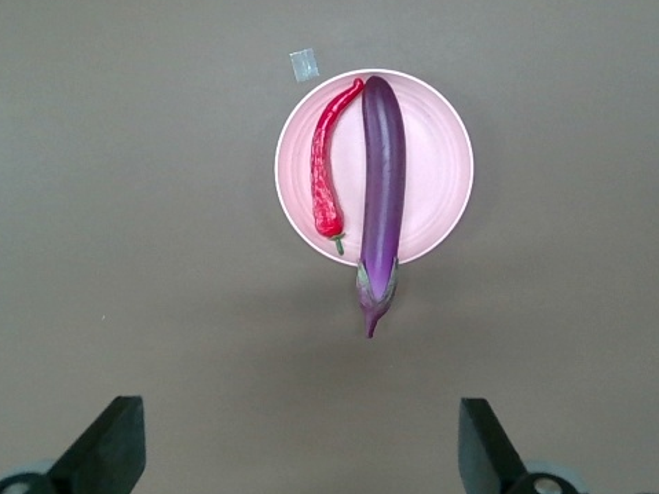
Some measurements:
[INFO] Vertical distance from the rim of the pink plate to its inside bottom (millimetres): 23
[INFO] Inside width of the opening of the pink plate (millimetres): 184
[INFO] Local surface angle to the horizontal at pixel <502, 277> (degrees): 0
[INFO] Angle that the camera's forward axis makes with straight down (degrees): 10
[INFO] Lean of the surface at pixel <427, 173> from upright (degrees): 84
